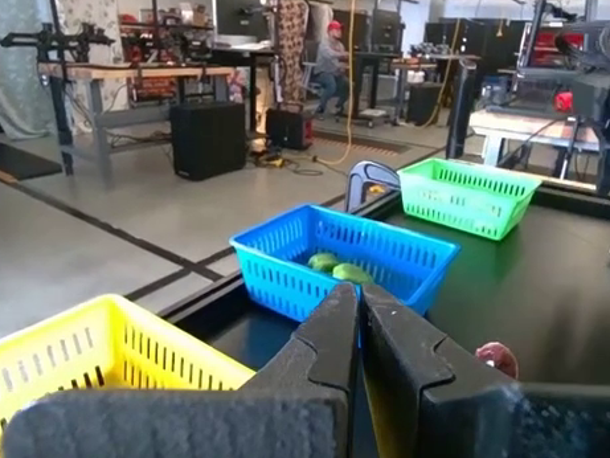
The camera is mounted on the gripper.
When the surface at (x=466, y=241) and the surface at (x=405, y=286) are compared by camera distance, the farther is the surface at (x=466, y=241).
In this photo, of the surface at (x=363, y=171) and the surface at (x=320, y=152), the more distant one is the surface at (x=320, y=152).
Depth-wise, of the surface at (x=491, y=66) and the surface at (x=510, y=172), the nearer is the surface at (x=510, y=172).
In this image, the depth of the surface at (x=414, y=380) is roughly 6.2cm.
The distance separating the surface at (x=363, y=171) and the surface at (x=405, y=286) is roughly 30.6cm.
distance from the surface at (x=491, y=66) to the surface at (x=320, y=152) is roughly 216.2cm
